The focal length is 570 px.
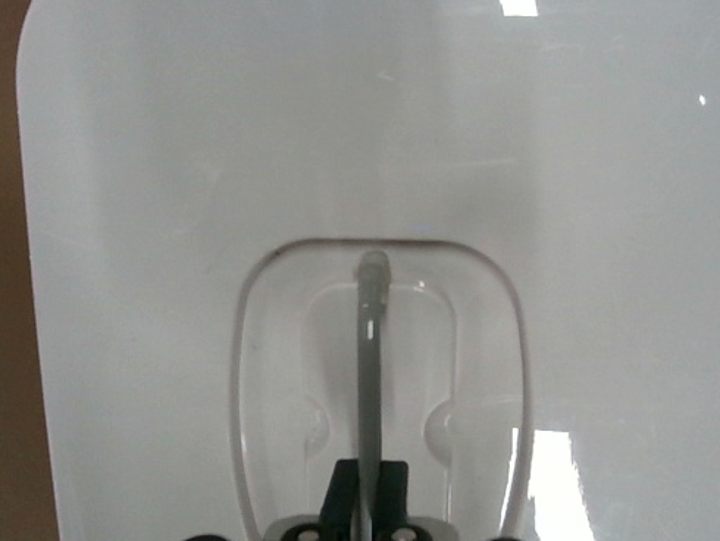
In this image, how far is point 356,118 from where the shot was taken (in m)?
0.168

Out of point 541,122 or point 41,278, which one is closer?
point 541,122

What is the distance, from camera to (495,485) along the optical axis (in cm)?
17.3

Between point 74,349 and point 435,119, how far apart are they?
13.4cm

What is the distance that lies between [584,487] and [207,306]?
13.2 centimetres

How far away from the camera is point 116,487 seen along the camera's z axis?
194 mm

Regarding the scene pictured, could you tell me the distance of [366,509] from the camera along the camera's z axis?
0.499ft

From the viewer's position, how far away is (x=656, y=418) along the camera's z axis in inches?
6.64

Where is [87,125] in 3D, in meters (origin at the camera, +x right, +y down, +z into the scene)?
(-0.081, -0.043, 0.179)

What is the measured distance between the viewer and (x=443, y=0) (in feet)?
0.525

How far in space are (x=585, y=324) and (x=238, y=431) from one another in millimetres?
114

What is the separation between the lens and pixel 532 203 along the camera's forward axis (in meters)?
0.165

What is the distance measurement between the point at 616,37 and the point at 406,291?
0.092 m

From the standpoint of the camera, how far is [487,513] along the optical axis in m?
0.175

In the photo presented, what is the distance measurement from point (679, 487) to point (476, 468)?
8.3 cm

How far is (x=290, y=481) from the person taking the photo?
0.598 ft

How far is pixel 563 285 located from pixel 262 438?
0.348 feet

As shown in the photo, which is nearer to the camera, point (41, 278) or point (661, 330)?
point (661, 330)

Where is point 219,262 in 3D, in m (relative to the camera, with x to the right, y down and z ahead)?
(-0.043, -0.002, 0.180)

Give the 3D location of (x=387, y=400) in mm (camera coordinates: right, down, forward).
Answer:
(8, 40, 172)
